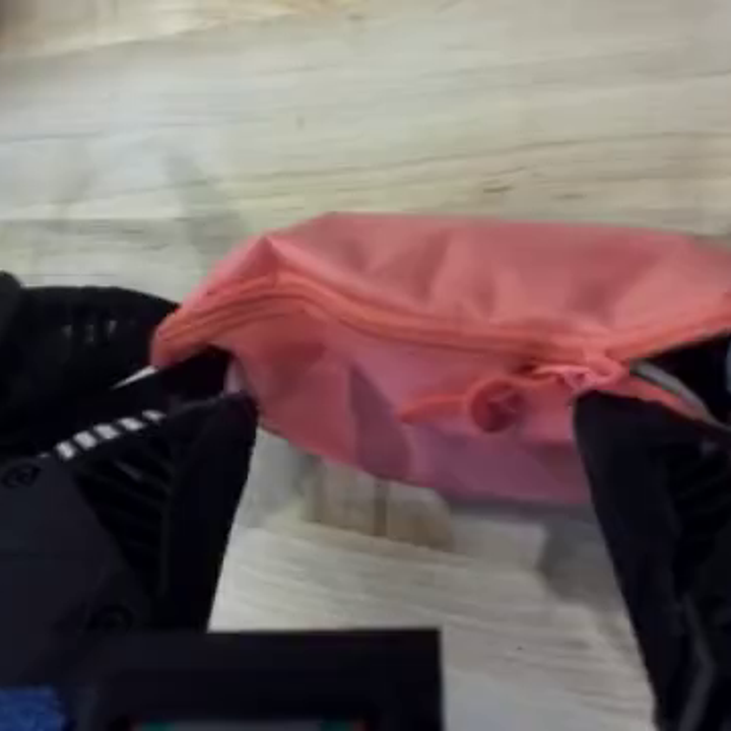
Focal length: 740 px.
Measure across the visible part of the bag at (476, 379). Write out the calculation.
Physical span ≈ 9.1 cm
Endpoints: (469, 496), (487, 220)
Span in pixels = sqrt((487 - 469)^2 + (496 - 220)^2) = 277 px
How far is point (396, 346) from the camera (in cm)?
21.7
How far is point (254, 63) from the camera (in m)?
0.35
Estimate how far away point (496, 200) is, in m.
0.29
